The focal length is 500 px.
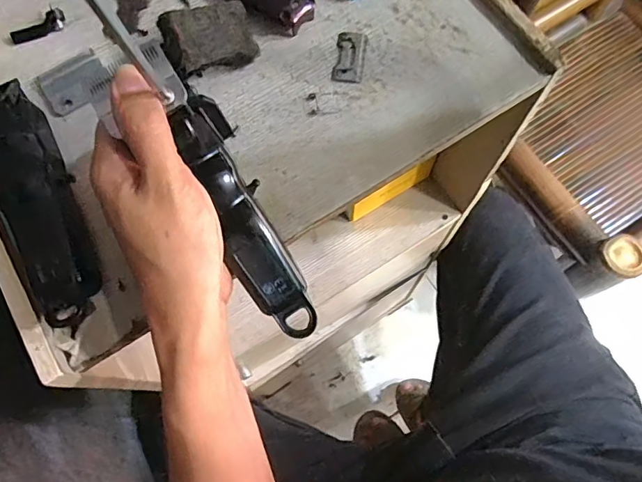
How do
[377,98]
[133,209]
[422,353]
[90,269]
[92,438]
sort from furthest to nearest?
[422,353] > [92,438] > [377,98] > [90,269] > [133,209]

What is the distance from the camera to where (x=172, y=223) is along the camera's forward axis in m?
0.252

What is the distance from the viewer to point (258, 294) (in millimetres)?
306

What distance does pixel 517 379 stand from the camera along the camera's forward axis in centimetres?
59.5

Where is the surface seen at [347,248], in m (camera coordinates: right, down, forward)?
(0.033, 0.009, 0.606)

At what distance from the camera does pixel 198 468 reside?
28.2cm

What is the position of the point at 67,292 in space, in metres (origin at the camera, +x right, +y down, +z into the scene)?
(-0.149, 0.030, 0.292)

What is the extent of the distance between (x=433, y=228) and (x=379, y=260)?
78 mm

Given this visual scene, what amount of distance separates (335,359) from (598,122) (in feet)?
2.446

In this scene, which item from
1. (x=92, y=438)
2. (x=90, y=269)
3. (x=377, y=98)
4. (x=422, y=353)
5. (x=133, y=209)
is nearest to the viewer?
(x=133, y=209)

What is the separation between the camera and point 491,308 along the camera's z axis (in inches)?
26.08

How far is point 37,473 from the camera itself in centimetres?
47.3

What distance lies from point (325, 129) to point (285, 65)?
0.198ft

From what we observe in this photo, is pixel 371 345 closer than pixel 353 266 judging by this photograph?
No

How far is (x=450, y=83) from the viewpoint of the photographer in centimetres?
35.4

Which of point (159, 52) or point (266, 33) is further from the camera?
point (266, 33)

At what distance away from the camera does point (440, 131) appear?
0.344 m

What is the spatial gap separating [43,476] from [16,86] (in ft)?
1.205

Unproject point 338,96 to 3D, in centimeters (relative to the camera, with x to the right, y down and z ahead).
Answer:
(1.2, -10.3, 35.5)

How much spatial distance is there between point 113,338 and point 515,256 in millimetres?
519

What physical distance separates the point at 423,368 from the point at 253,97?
0.932m

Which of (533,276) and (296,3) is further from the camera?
(533,276)

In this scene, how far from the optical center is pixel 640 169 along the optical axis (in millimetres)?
965
